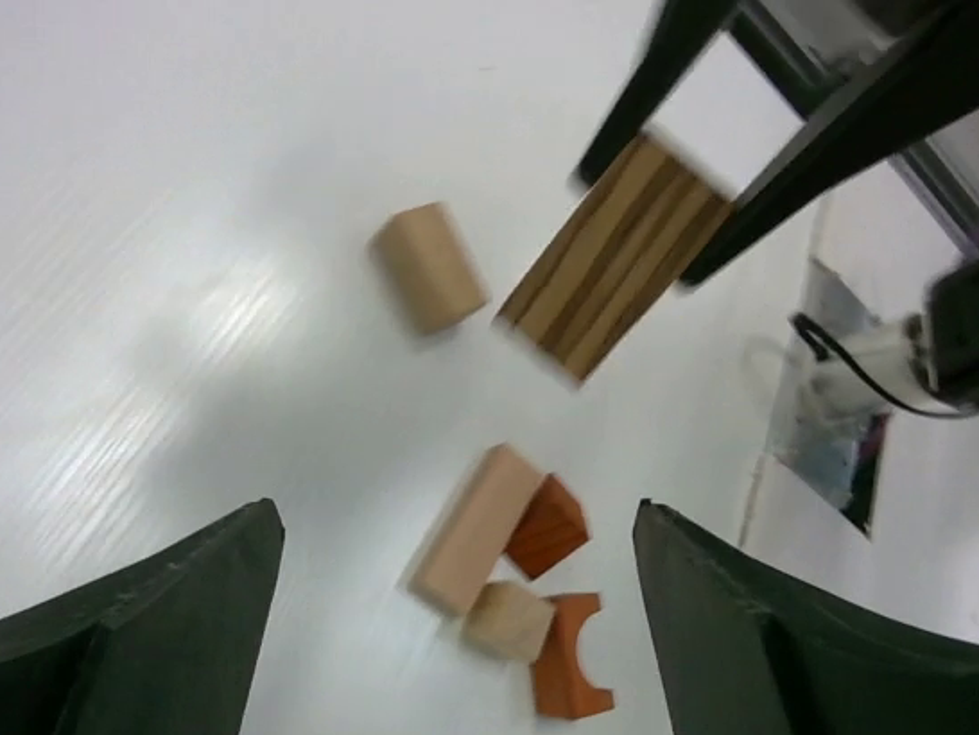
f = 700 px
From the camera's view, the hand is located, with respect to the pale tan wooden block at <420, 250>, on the right.
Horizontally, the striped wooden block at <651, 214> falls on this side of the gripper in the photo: right
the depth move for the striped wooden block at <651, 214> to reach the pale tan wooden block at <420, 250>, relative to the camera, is farther
